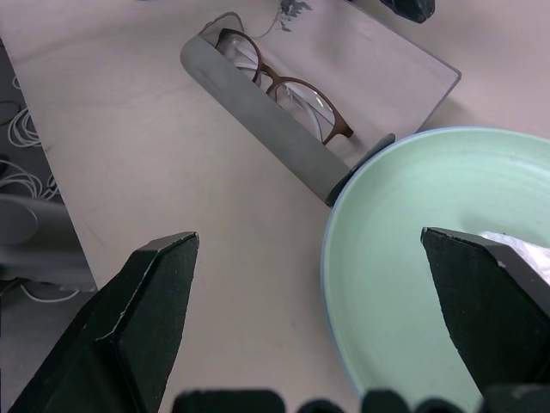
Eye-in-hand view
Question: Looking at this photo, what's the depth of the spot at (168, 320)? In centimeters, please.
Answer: 7.5 centimeters

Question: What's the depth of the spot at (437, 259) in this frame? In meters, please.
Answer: 0.090 meters

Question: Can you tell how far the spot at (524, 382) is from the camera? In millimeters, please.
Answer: 62 millimeters

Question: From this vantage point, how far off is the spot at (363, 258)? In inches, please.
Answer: 6.3 inches

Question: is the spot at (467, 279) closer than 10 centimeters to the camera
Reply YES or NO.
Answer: YES

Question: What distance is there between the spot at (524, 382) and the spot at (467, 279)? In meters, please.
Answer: 0.022 meters

